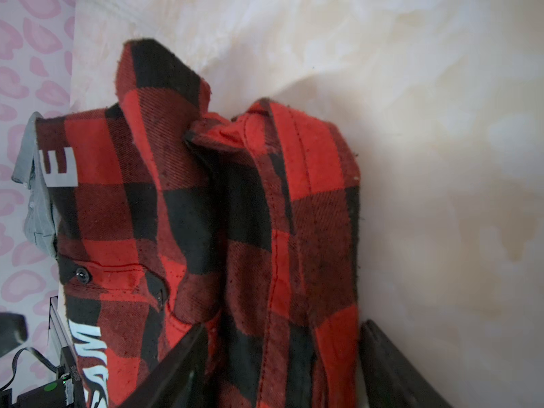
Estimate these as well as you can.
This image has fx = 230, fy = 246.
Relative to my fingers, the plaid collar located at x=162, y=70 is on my left.
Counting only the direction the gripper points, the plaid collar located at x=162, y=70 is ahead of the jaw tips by 1.9 in.
